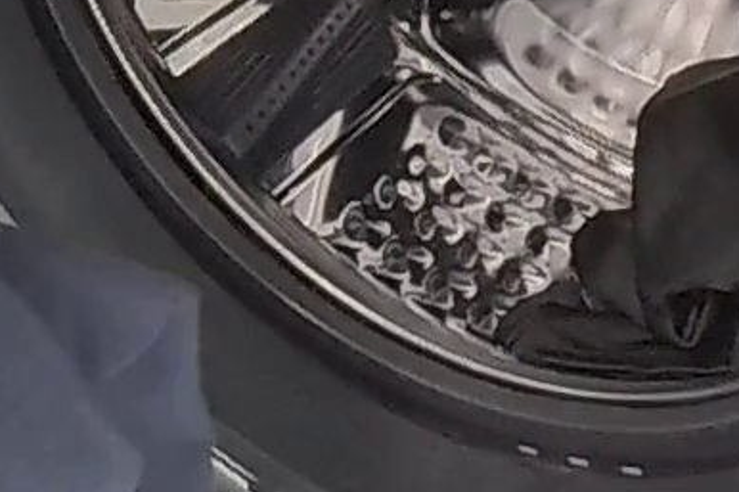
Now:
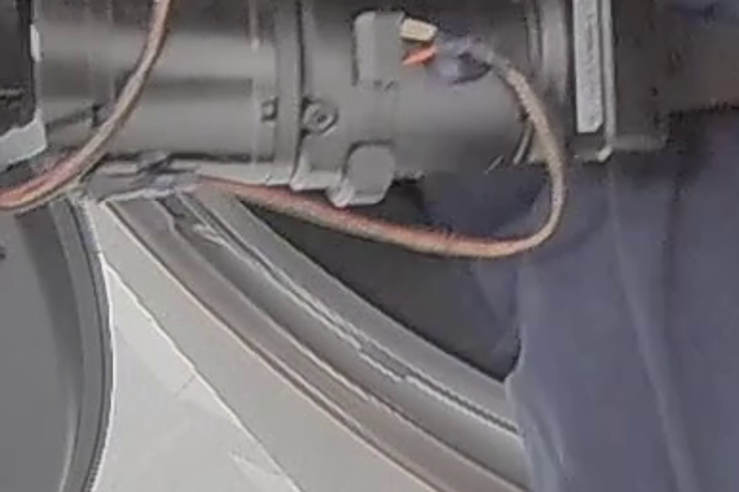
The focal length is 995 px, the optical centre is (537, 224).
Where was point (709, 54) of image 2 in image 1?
moved
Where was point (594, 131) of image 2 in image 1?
moved
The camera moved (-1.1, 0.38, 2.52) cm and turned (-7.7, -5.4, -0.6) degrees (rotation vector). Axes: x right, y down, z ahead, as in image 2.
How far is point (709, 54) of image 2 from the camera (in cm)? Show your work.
Match in image 1: it moved, so can't triangulate
Depth by eye ≈ 22.3 cm
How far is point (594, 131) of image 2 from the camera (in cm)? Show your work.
Match in image 1: it moved, so can't triangulate
Depth by eye ≈ 20.9 cm
